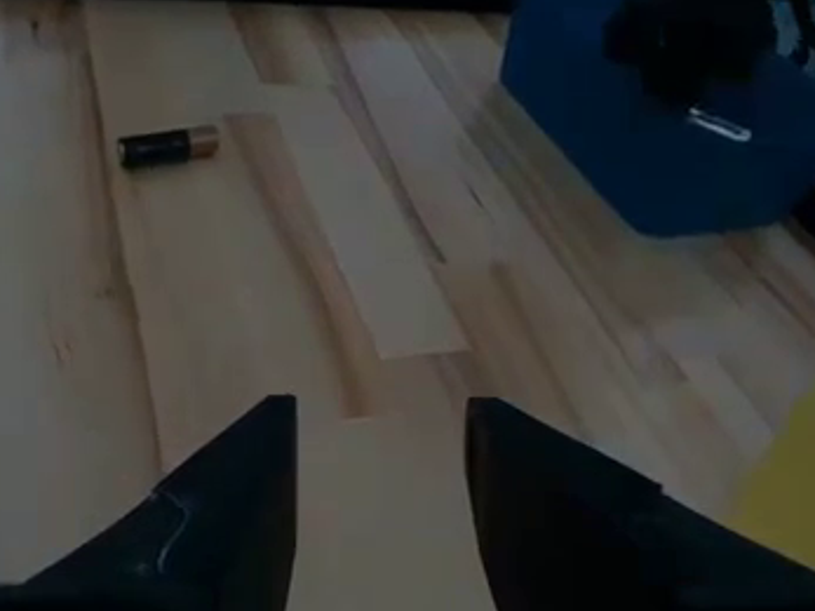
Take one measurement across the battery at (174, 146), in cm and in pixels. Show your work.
Actual span ≈ 4.8 cm
Edges: (122, 154), (217, 140)
Span in pixels = √((217 - 122)² + (154 - 140)²) = 96 px
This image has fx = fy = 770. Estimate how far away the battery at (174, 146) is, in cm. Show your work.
Depth = focal length · actual span / span in pixels = 770 · 4.8 / 96 = 38.5 cm
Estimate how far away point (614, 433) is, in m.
0.30
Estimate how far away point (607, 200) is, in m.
0.42
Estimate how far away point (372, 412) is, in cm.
28.8
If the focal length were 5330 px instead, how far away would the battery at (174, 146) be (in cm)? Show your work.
Depth = focal length · actual span / span in pixels = 5330 · 4.8 / 96 = 266.5 cm
